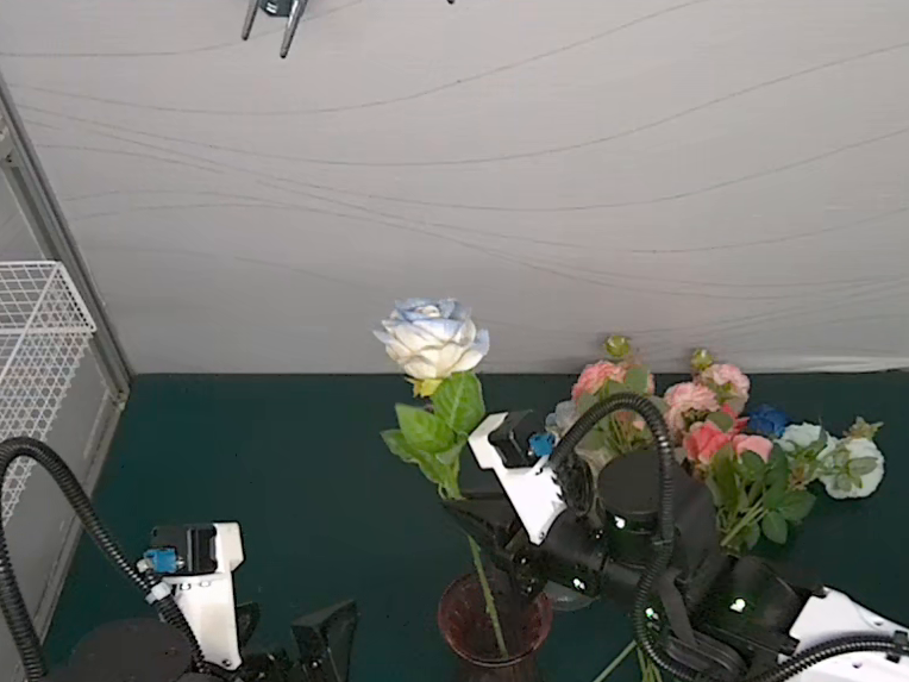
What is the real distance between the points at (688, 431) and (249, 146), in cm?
62.5
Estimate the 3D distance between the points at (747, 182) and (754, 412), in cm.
29.0
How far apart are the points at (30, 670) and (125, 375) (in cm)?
92.1
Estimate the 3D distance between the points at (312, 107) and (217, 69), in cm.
10.5
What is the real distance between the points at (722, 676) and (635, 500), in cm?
12.3
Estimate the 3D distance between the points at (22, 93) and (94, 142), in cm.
8.5
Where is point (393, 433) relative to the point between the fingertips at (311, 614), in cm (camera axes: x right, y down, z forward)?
5.8, -13.5, 2.3
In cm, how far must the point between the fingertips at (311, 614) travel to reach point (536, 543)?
17.5
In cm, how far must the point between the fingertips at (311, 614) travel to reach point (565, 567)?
19.2
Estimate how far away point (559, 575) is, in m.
0.62
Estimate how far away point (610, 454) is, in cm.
106.8
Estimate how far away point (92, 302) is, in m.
1.16
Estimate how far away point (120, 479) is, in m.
1.13
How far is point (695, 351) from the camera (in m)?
1.22
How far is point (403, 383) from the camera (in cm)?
63.0
